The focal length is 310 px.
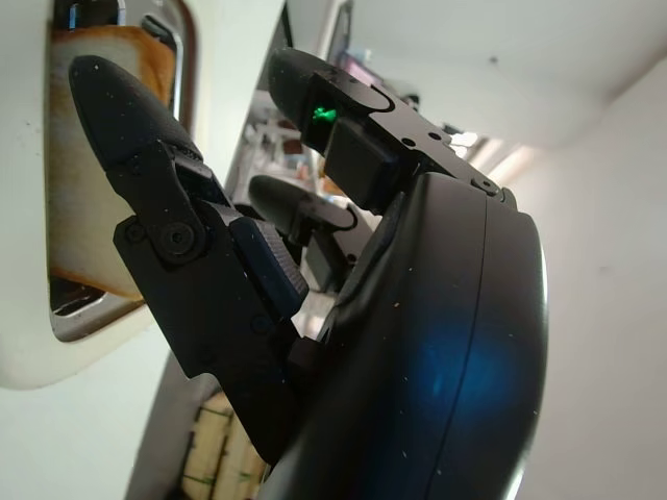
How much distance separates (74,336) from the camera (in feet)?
0.40

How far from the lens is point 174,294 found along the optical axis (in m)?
0.07

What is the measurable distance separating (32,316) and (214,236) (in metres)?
0.08

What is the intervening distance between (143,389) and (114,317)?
44.7cm

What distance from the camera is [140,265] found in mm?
75

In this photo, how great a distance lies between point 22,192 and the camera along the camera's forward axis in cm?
10.1

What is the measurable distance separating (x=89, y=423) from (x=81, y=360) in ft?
1.15

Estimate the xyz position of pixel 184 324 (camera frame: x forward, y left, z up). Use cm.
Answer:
(7.3, 3.2, -1.9)

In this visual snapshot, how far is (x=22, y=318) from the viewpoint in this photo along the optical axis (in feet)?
0.33

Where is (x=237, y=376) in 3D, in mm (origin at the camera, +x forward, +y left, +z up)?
(71, 19, -30)

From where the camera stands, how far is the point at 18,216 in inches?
3.96

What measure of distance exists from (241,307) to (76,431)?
440 millimetres

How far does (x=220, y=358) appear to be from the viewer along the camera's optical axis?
0.235 ft

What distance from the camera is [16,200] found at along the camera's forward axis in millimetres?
99

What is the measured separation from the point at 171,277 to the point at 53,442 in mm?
401

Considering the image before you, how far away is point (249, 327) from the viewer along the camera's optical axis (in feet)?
0.23

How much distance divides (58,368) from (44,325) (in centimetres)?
2.5

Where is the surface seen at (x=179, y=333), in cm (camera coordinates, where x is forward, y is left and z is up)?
(7.4, 3.4, -2.1)
